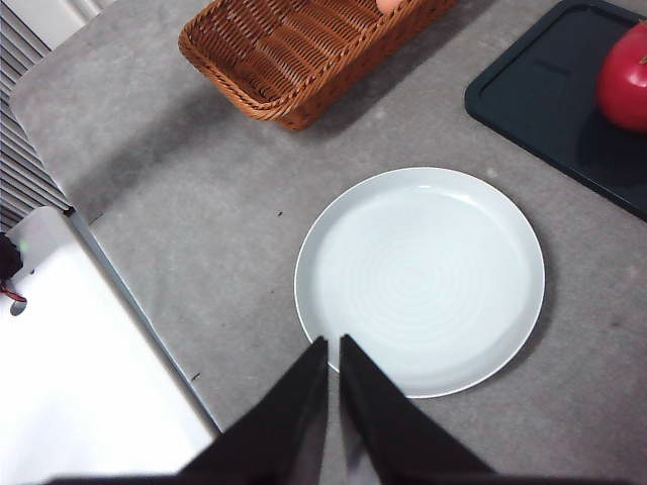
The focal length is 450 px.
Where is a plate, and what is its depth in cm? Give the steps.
Pixel: (420, 282)
Endpoints: (305, 237), (536, 322)
Apparent size = √((536 − 305)² + (322 − 237)²) = 246 px
True size ≈ 18.6 cm
Depth = focal length × true size ÷ apparent size = 450 × 18.6 ÷ 246 = 34.0 cm
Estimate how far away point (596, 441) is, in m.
0.282
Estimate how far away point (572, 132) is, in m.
0.372
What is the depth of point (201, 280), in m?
0.416
